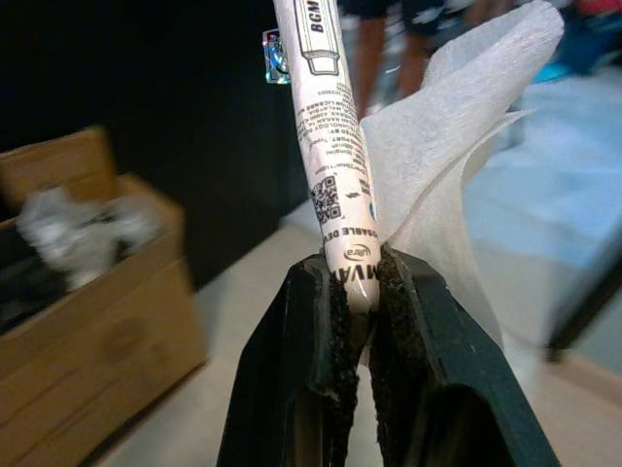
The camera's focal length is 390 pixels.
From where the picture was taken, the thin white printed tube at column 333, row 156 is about 0.10 meters away.
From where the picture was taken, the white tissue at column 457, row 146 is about 0.11 meters away.
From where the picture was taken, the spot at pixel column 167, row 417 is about 0.82 meters away.
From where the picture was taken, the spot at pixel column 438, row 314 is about 0.07 meters away.
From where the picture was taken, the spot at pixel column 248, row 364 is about 0.07 meters away.
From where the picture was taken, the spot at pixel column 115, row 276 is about 0.55 meters away.
